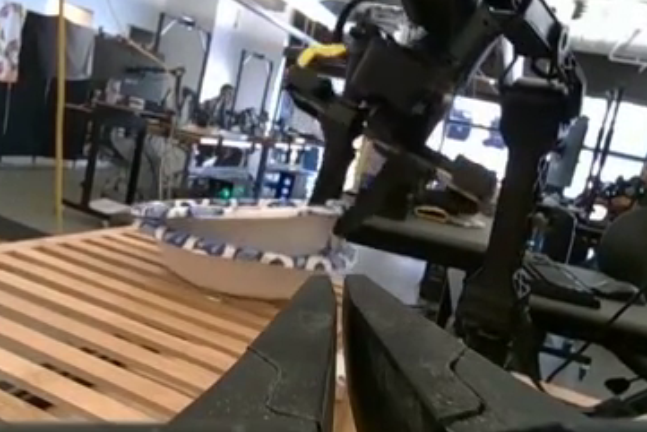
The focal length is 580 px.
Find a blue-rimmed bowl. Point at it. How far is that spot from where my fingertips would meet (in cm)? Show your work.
Where the fingertips would meet: at (347, 305), depth ≈ 11.0 cm
Blue-rimmed bowl: at (242, 246), depth ≈ 41.5 cm
Ahead = object depth - fingertip depth = 41.5 - 11.0 = 30.5 cm
Right of the fingertips ≈ -4.6 cm
Down from the fingertips ≈ 1.1 cm
Straight-line distance = sqrt(ahead^2 + right^2 + down^2) = sqrt(30.5^2 + (-4.6)^2 + 1.1^2) = 30.9 cm
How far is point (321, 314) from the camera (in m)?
0.086
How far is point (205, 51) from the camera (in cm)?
479.5
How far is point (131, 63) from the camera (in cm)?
394.8
